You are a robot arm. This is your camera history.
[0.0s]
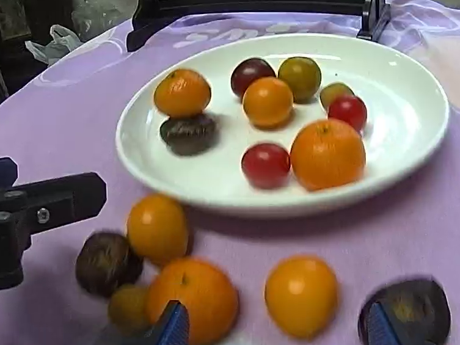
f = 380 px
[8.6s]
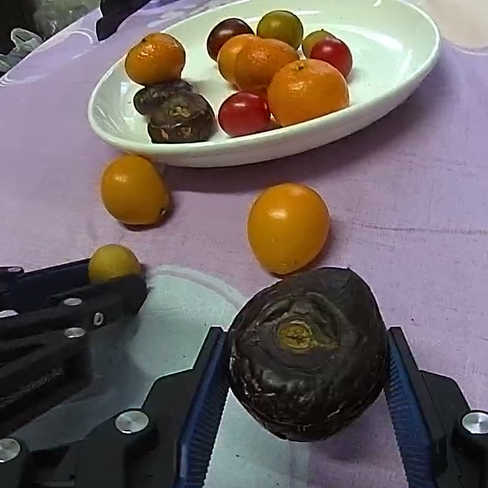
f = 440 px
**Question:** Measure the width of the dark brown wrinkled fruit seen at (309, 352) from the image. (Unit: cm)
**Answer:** 4.3

